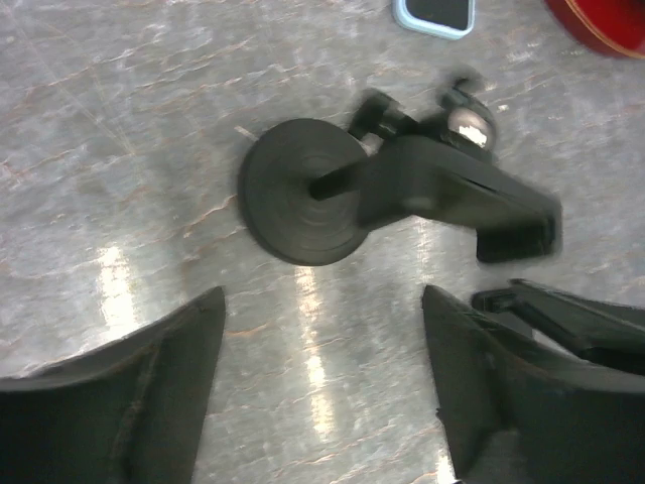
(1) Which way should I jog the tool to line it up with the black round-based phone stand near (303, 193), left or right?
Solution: Left.
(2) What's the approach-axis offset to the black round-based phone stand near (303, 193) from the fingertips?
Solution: 132 mm.
